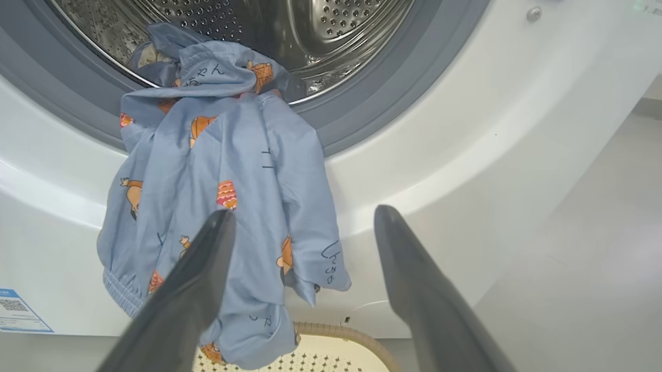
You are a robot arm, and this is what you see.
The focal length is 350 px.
So which is further, the surface at (11, 340) or the surface at (498, 61)?
=> The surface at (11, 340)
So which is further, the surface at (396, 287) or the surface at (552, 27)?
=> The surface at (552, 27)
So which is further, the surface at (54, 365) or the surface at (230, 105)?
=> The surface at (54, 365)
The surface at (44, 52) is how far from the camera? (in centimeters)
=> About 22 centimetres
